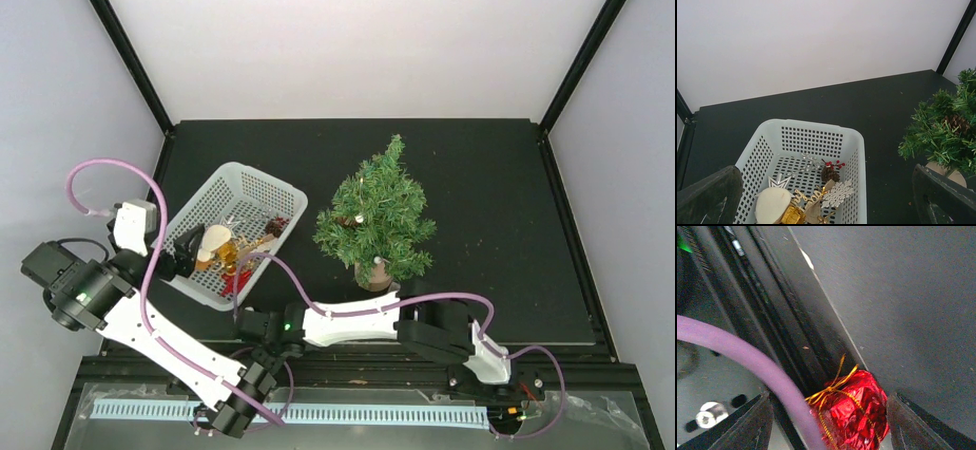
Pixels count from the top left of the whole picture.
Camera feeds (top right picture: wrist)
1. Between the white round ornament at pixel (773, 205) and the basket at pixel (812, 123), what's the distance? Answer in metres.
About 0.205 m
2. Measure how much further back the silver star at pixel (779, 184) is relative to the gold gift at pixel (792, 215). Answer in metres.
About 0.081 m
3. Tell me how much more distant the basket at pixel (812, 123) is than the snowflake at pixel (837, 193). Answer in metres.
About 0.078 m
